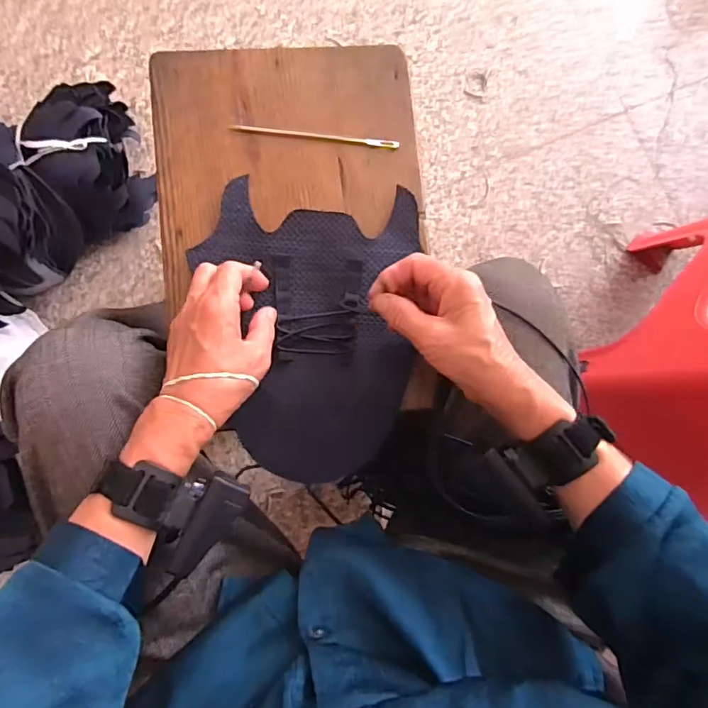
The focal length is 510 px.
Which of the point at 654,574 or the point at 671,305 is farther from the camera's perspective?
the point at 671,305

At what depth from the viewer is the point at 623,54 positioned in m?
0.945

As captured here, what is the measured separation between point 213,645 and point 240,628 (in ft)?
0.070

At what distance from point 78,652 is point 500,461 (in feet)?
0.917

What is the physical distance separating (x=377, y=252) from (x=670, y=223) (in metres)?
0.738

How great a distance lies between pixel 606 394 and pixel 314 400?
0.354 metres

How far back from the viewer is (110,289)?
0.832 m

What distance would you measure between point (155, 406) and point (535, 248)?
2.444 feet

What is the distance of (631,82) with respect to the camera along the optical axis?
941 mm

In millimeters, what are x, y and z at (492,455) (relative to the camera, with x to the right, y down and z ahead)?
(97, 71, 359)

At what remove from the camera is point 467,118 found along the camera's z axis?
911mm

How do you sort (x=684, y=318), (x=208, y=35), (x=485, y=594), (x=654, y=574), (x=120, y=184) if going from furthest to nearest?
(x=208, y=35) > (x=120, y=184) > (x=684, y=318) > (x=485, y=594) > (x=654, y=574)

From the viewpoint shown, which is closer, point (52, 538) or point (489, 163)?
point (52, 538)

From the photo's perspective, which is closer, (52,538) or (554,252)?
(52,538)

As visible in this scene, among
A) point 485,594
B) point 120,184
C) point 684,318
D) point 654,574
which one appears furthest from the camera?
point 120,184

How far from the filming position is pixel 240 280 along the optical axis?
0.391m

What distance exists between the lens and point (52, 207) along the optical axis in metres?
0.723

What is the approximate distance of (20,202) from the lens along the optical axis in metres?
0.617

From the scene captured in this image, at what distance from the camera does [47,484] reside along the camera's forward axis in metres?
0.373

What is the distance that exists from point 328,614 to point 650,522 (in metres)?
0.224

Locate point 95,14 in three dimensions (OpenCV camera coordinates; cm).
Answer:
(-43.4, -57.0, 86.1)

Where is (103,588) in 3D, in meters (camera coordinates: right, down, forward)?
(-0.144, 0.135, 0.295)

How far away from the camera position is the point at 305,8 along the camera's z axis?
35.55 inches
